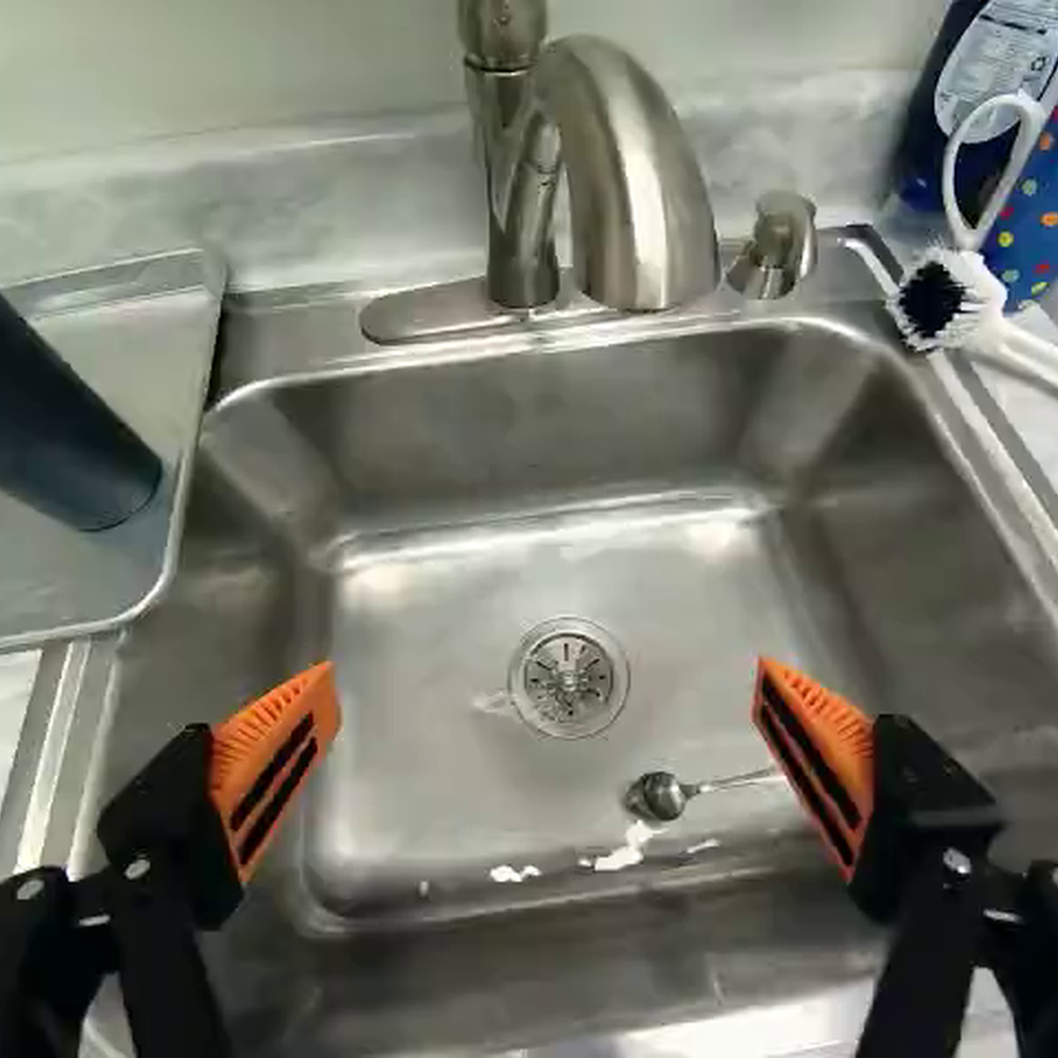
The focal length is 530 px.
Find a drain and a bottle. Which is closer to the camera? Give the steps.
Drain: pixel (567, 675), depth ~ 49.8 cm
Bottle: pixel (1010, 56), depth ~ 33.2 cm
Depths: 33.2 < 49.8
Closer to the camera: bottle
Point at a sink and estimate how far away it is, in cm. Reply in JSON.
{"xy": [929, 494], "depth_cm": 38.0}
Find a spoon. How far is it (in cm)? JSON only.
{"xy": [657, 799], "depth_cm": 44.5}
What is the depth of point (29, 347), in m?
0.25
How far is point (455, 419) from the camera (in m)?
0.46
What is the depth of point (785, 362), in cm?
44.3
